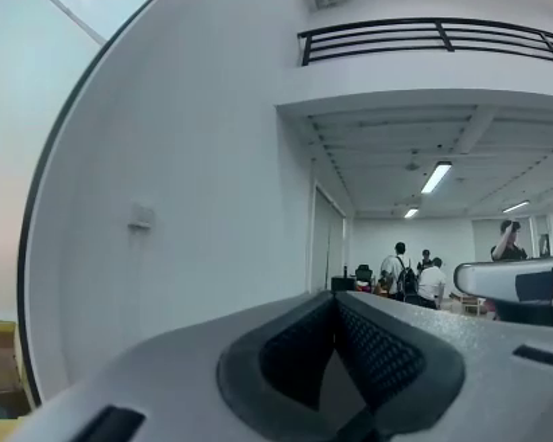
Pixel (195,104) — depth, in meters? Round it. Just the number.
0.89
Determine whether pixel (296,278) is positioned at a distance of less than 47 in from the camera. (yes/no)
No
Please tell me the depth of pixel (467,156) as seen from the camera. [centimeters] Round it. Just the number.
180
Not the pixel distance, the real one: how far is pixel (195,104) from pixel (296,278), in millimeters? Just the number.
1832
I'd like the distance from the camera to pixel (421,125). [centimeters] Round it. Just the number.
170
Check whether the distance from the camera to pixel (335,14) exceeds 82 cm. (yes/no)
Yes
